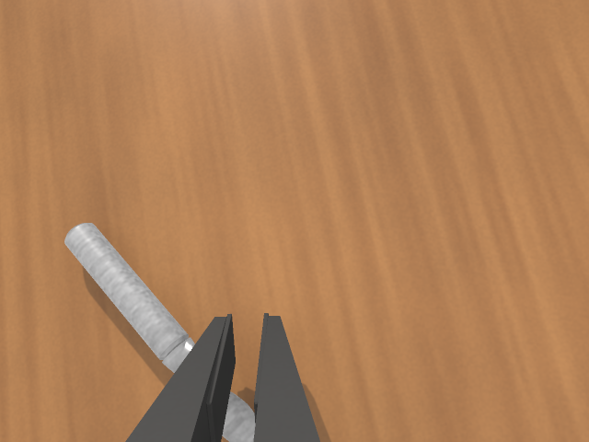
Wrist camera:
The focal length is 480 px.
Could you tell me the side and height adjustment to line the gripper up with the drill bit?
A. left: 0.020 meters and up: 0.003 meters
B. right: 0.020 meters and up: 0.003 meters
A

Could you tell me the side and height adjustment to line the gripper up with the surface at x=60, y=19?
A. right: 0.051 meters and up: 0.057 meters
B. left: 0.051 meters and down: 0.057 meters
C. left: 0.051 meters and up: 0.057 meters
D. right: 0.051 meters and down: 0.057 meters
C

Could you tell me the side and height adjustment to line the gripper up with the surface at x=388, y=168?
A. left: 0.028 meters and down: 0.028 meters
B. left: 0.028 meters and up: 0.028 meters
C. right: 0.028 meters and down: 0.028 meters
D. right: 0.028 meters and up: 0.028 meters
D

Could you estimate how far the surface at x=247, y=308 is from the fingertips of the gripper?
0.008 meters

